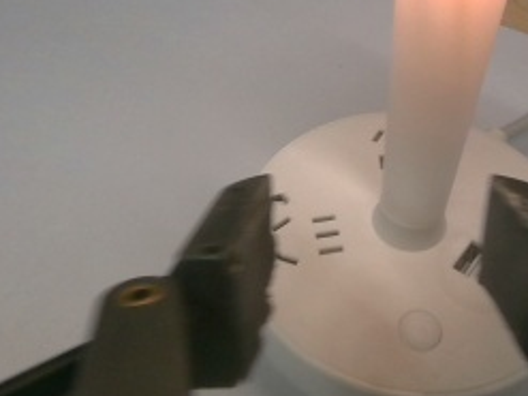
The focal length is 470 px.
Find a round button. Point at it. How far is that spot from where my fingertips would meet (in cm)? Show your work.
Where the fingertips would meet: at (369, 215), depth ~ 11.2 cm
Round button: at (420, 324), depth ~ 13.4 cm
Forward = object depth - fingertip depth = 13.4 - 11.2 = 2.2 cm
Right of the fingertips ~ 1.6 cm
Down from the fingertips ~ 3.3 cm
Total distance = sqrt(forward**2 + right**2 + down**2) = sqrt(2.2**2 + 1.6**2 + 3.3**2) = 4.3 cm
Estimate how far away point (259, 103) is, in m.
0.244
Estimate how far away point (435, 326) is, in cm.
13.3
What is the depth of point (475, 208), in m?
0.161
